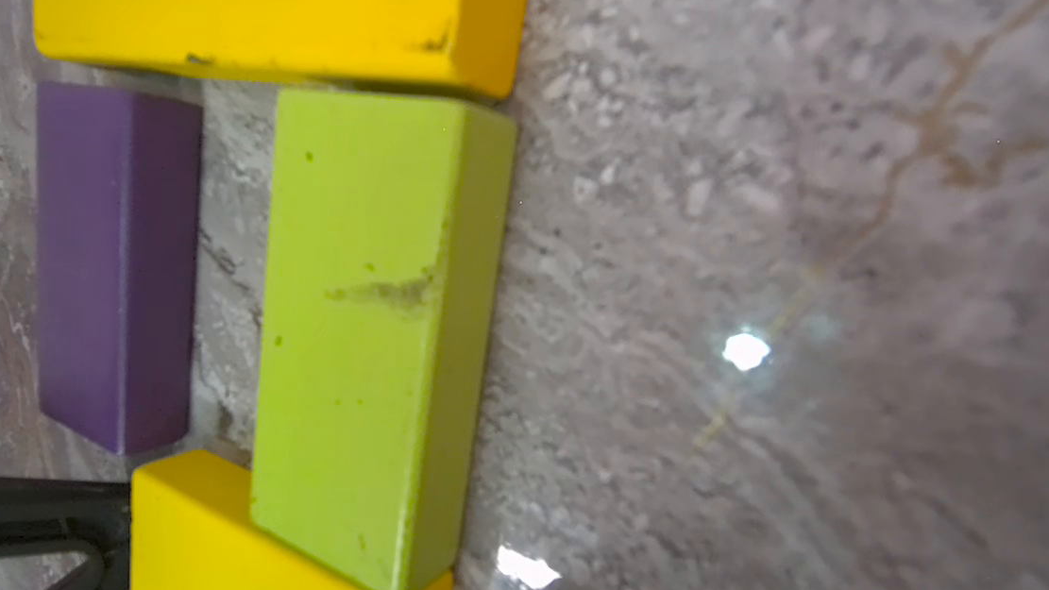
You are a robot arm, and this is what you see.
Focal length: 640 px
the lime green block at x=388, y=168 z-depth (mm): 77
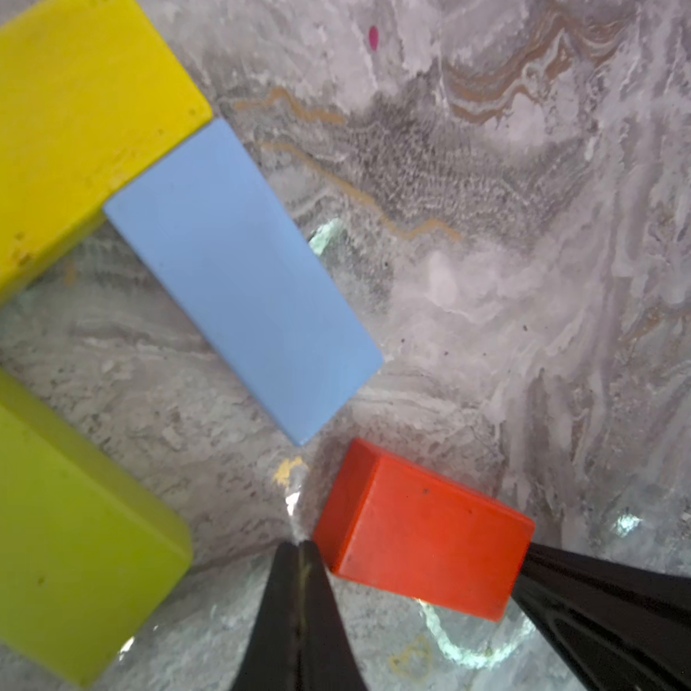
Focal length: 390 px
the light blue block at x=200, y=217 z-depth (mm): 75
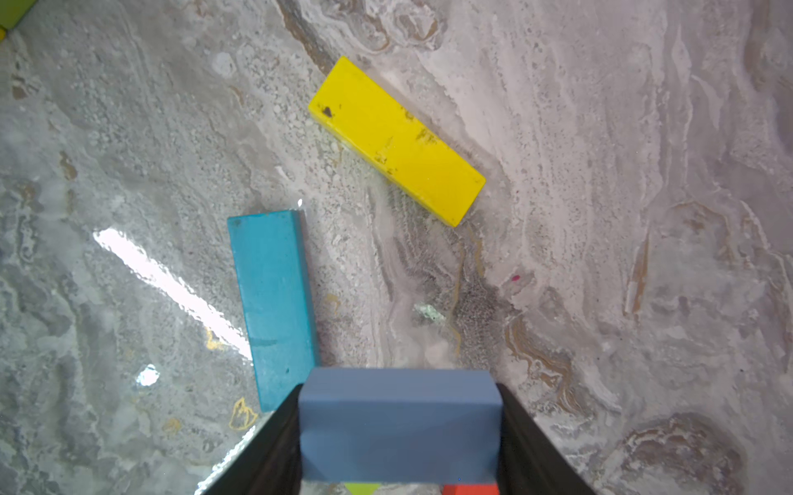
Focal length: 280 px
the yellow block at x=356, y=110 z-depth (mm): 130
